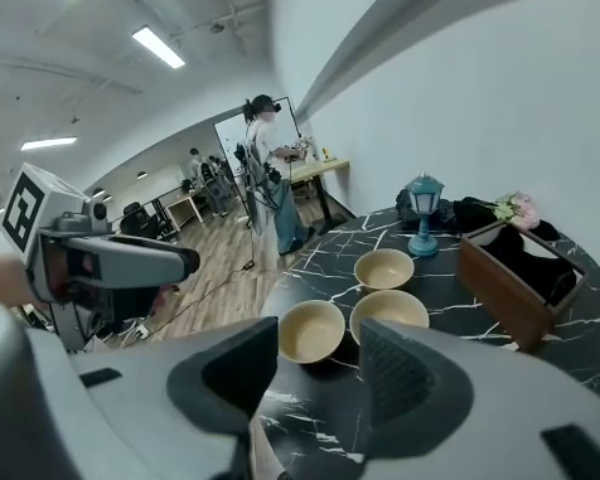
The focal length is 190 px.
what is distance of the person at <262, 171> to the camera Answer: 1.504 m
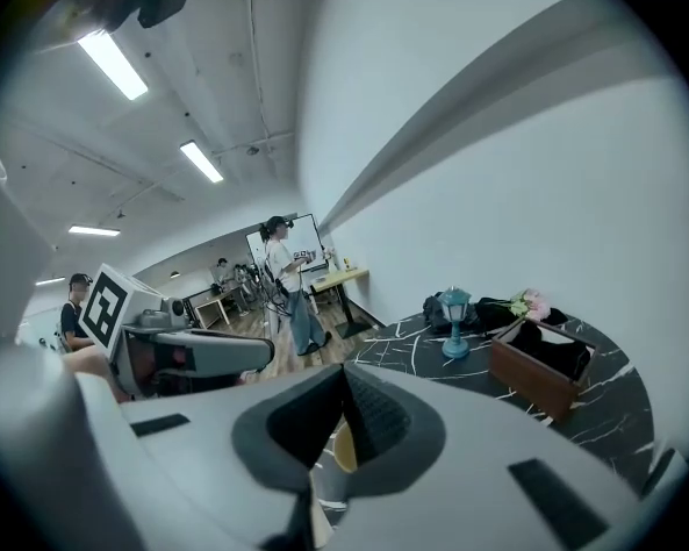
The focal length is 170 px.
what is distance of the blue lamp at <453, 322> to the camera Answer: 0.399 m
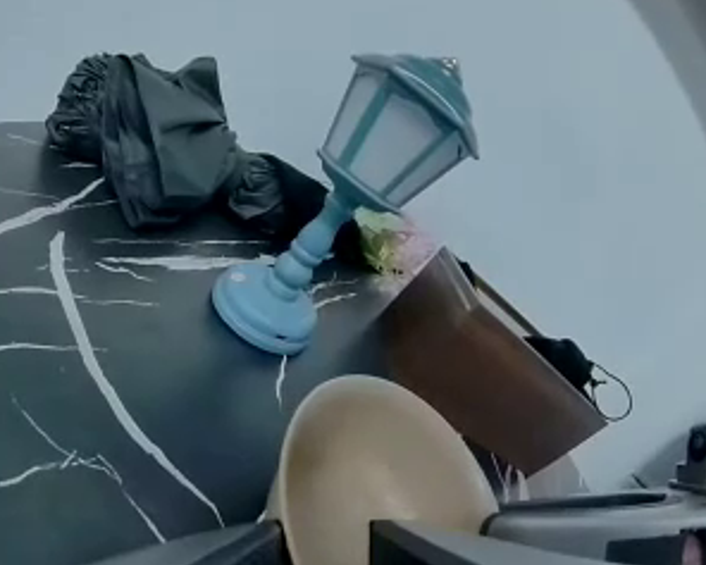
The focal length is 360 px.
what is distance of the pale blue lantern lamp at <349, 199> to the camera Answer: 0.198 m
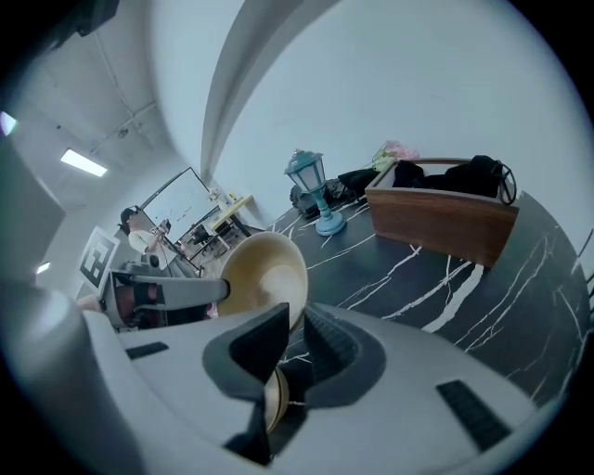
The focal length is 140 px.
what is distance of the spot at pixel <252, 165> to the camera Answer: 1.083 m
